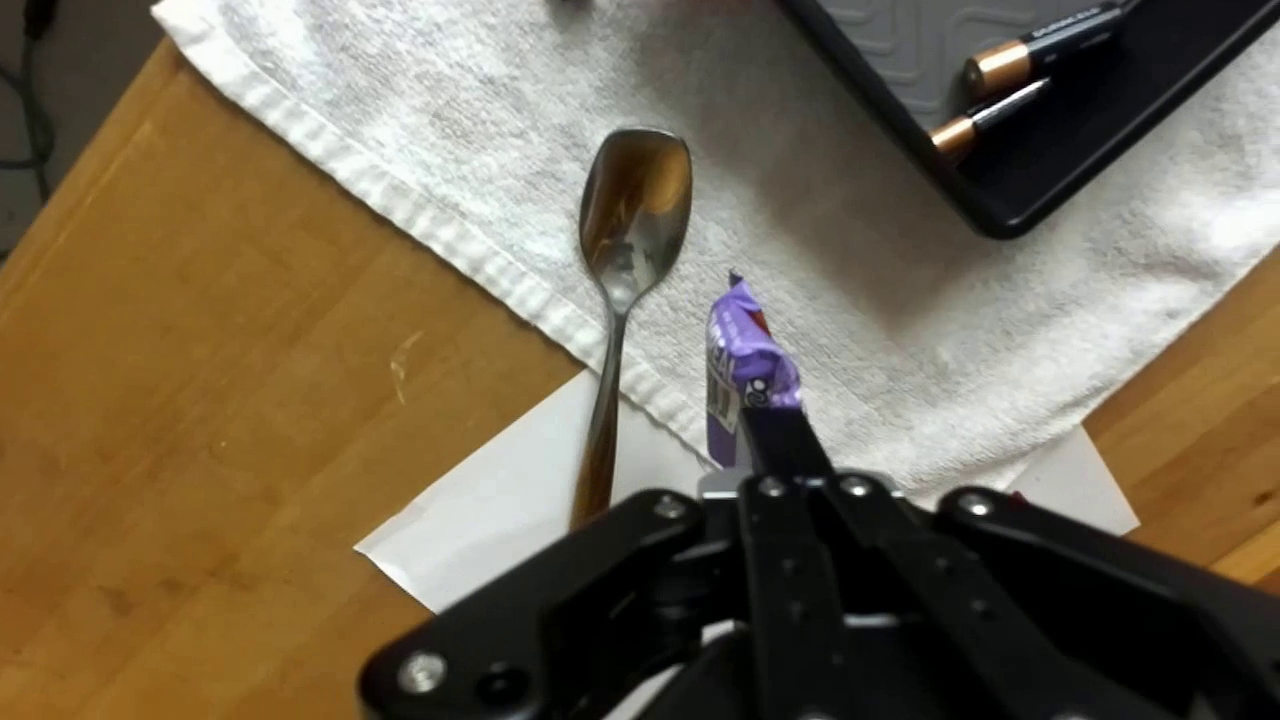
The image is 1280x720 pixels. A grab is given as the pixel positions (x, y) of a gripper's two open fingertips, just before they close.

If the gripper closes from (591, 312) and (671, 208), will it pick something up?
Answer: No

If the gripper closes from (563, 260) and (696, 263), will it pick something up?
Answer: Yes

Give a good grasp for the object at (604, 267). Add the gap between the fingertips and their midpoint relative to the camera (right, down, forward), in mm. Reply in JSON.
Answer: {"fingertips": [[540, 225], [723, 240]], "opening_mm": 67, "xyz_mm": [-4, -48, 268]}

